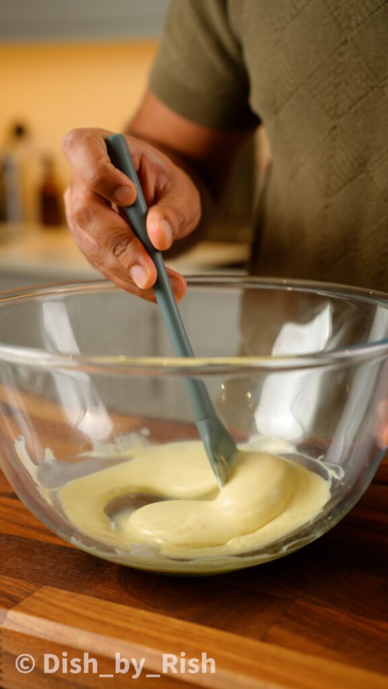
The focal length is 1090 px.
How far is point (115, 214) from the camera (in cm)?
66.9
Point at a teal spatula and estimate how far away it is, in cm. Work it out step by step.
Location: (174, 323)
Endpoints: (114, 134), (227, 478)
Size in the image = √((227 - 114)² + (478 - 134)²) = 362 px
Physical size ≈ 21.2 cm
Distance = focal length · physical size / size in the image = 1090 · 21.2 / 362 = 63.8 cm
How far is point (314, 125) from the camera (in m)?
0.811
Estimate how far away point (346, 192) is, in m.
0.817
